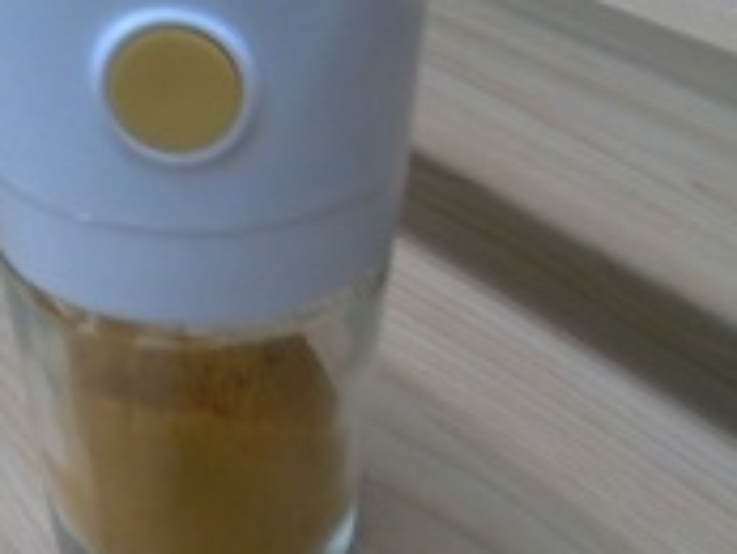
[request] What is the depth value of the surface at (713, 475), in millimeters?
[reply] It's 238 mm away.
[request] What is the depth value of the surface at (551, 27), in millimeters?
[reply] It's 475 mm away.
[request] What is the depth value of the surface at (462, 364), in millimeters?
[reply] It's 261 mm away.
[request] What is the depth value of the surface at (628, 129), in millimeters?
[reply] It's 391 mm away.
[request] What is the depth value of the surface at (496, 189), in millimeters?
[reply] It's 343 mm away.
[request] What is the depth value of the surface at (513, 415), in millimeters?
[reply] It's 247 mm away.
